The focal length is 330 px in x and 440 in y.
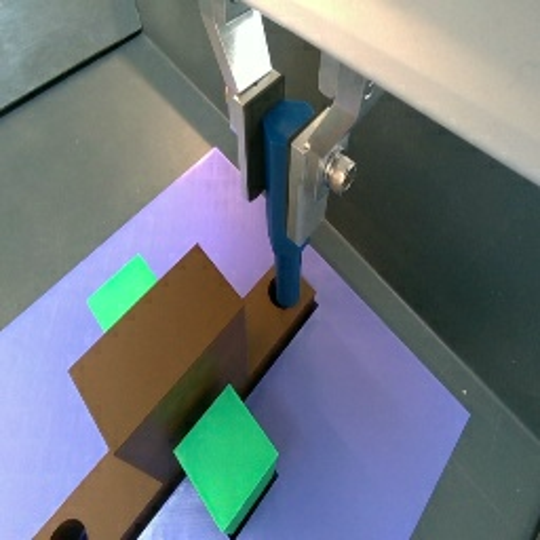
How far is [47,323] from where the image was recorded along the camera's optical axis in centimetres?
20.8

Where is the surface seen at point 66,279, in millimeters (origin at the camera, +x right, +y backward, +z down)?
(-133, -221, 5)

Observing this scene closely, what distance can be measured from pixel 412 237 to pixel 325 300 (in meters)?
0.093

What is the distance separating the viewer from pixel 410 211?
254 millimetres

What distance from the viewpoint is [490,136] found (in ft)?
0.201

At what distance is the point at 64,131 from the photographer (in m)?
0.351

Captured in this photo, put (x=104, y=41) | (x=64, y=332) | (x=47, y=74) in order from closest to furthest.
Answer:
(x=64, y=332) → (x=47, y=74) → (x=104, y=41)

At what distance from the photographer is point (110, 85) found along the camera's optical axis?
383mm

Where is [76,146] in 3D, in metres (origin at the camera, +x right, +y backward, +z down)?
(-0.196, -0.343, -0.097)

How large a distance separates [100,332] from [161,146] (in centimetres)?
18.9

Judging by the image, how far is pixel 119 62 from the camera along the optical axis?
1.314 ft

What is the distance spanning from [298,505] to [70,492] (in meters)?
0.120

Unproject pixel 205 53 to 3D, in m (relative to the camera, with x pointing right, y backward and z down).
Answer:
(-0.062, -0.348, -0.172)

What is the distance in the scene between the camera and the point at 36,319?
0.209 metres

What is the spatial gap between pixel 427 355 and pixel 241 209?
171mm

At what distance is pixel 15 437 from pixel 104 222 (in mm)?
162

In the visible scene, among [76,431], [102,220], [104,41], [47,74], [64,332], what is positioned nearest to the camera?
[76,431]

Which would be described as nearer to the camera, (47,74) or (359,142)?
(359,142)

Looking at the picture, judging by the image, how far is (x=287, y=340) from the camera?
0.214 metres

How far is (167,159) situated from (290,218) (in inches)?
9.25

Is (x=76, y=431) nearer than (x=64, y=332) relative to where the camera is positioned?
Yes

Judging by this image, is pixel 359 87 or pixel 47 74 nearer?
pixel 359 87

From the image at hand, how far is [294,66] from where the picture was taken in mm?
287
